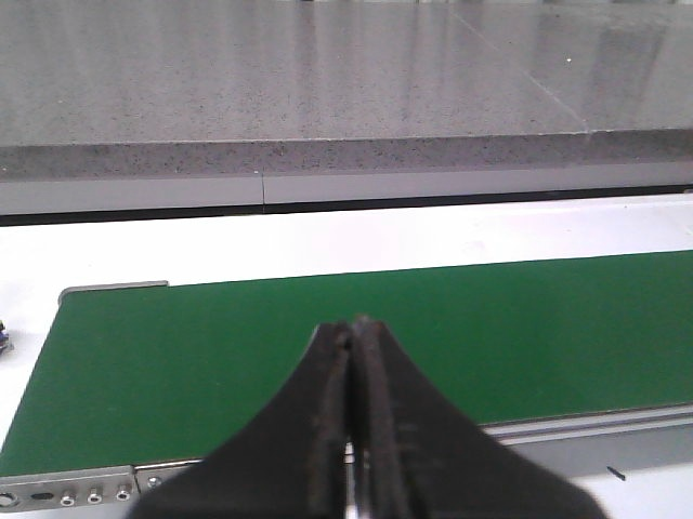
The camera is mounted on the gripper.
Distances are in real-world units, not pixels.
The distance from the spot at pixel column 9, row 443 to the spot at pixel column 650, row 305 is 0.442 m.
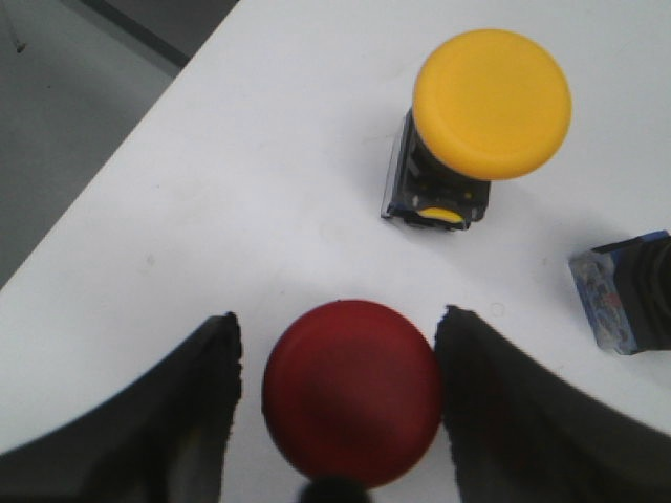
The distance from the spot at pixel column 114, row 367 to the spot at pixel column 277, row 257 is 0.066 m.
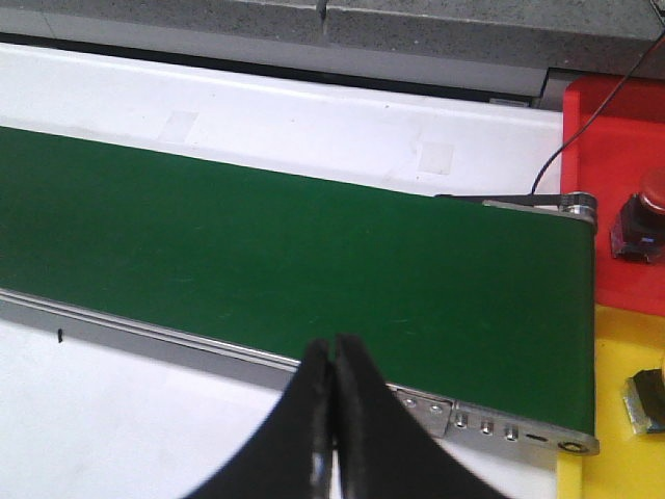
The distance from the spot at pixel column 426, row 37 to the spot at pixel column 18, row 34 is 0.531 m.
